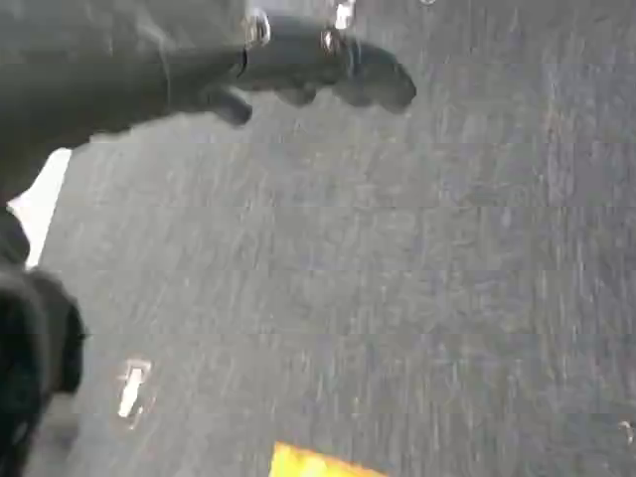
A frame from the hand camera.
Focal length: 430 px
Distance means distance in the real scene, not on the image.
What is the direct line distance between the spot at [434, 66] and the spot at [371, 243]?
0.339 metres
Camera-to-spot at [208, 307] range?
0.972 metres
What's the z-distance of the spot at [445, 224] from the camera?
0.670 metres
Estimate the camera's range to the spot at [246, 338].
0.866 metres
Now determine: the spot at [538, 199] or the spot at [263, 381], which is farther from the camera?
The spot at [263, 381]
